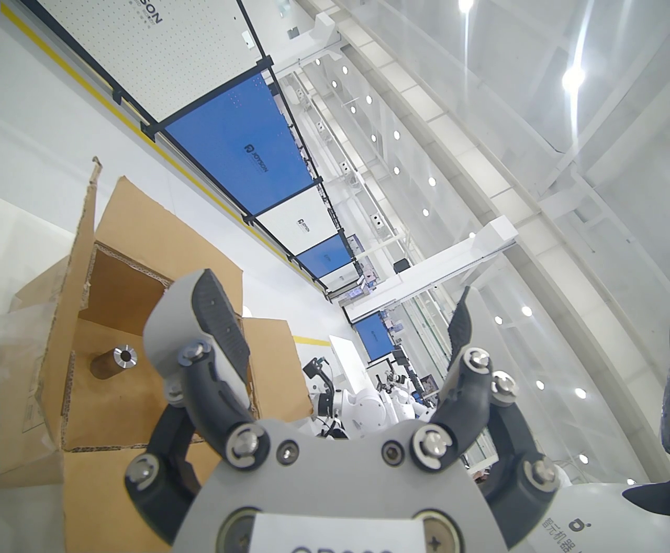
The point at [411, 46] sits 226 inches from the camera.
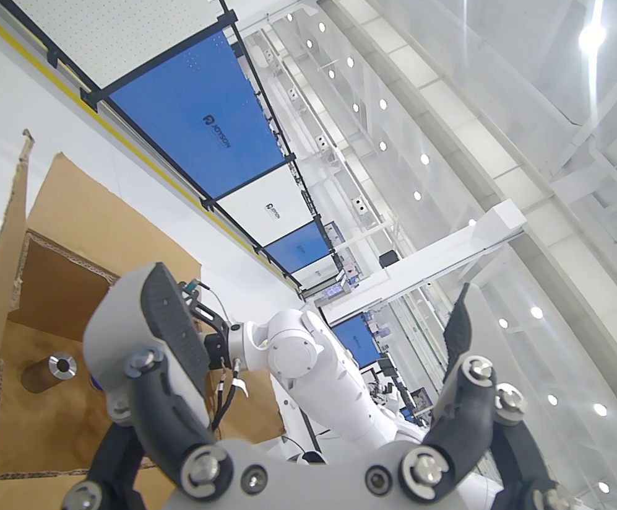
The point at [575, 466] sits 206 inches from the camera.
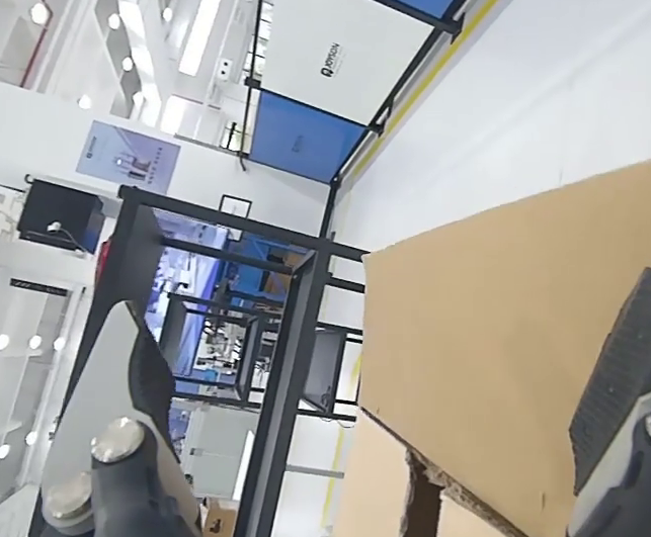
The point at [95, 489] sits 3 inches from the camera.
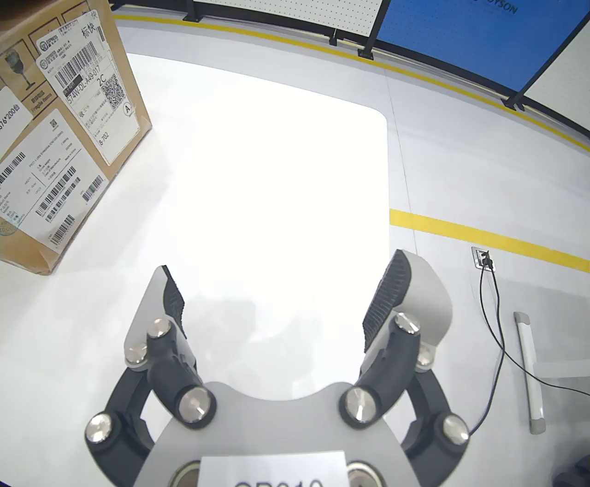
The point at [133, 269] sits 9 inches from the camera.
